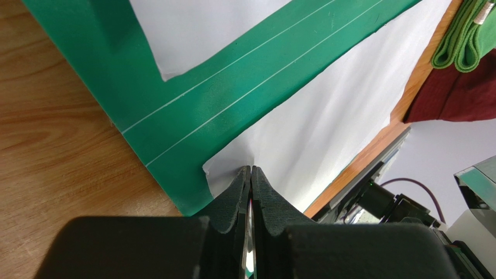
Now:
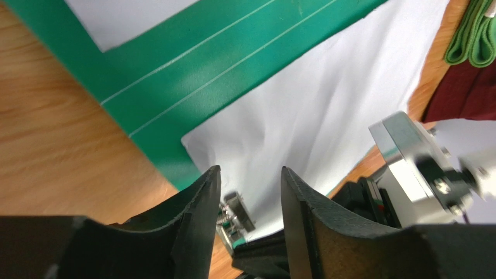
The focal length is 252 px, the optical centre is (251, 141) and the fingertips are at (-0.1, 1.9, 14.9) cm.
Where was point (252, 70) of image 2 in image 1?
[278, 87]
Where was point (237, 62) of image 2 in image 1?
[268, 78]
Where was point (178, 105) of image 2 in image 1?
[202, 128]
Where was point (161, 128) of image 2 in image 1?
[181, 157]
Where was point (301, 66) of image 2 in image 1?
[321, 80]
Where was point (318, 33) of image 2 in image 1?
[341, 46]
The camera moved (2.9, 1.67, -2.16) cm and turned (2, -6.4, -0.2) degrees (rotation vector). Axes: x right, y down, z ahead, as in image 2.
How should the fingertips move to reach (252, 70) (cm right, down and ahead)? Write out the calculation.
Same point in image 1: (278, 87)
Lens distortion: small
Corrected for the turn = (278, 87) rotated by (-2, 6.4, 0.2) degrees = (307, 95)
Shift in x = 307 - 252 = 55 px
Pixels from centre = 307 - 251 = 56 px
Depth = (focal length × move right - pixels from centre × move ahead) / shift = (252 × 2.9 - 56 × (-2.16)) / 55 = (730.8 - (-120.96)) / 55 = 851.76 / 55 = 15.5 cm
Right of the camera = (x - centre x) × depth / focal length = (252 - 251) × 15.5 / 252 = 0.1 cm
Down from the camera = (y - centre y) × depth / focal length = (70 - 141) × 15.5 / 252 = -4.4 cm
From the fingertips = (right, down, depth) - fingertips = (0.1, -4.4, 15.5) - (-0.1, 1.9, 14.9) = (0.2, -6.3, 0.6) cm
Between the fingers? no
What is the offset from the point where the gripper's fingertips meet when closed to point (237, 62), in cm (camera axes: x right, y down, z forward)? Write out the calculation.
Same point in image 1: (268, 78)
Lens distortion: small
Corrected for the turn = (268, 78) rotated by (-2, 6.4, 0.2) degrees = (297, 87)
Shift in x = 297 - 237 = 60 px
Pixels from centre = 297 - 251 = 46 px
Depth = (focal length × move right - pixels from centre × move ahead) / shift = (252 × 2.9 - 46 × (-2.16)) / 60 = (730.8 - (-99.36)) / 60 = 830.16 / 60 = 13.8 cm
Right of the camera = (x - centre x) × depth / focal length = (237 - 251) × 13.8 / 252 = -0.8 cm
Down from the camera = (y - centre y) × depth / focal length = (62 - 141) × 13.8 / 252 = -4.3 cm
From the fingertips = (right, down, depth) - fingertips = (-0.8, -4.3, 13.8) - (-0.1, 1.9, 14.9) = (-0.7, -6.2, -1.1) cm
Between the fingers? no
